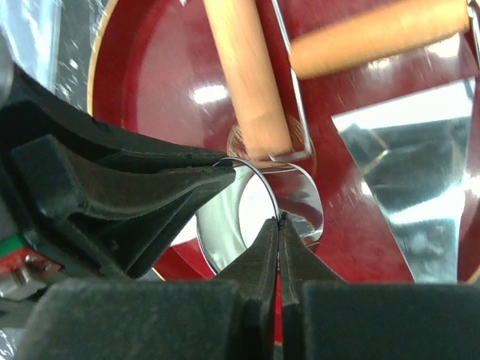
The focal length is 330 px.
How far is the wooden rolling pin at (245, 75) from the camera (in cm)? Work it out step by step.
Physical span ≈ 3.0 cm
Opposite edges: (226, 81), (272, 69)
Span in pixels = √((272 − 226)² + (81 − 69)²) = 48 px
Depth = focal length × physical span ÷ span in pixels = 330 × 3.0 ÷ 48 = 20.6 cm
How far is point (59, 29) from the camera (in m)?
0.28
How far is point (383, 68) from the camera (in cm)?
19.5
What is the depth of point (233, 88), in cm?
20.4
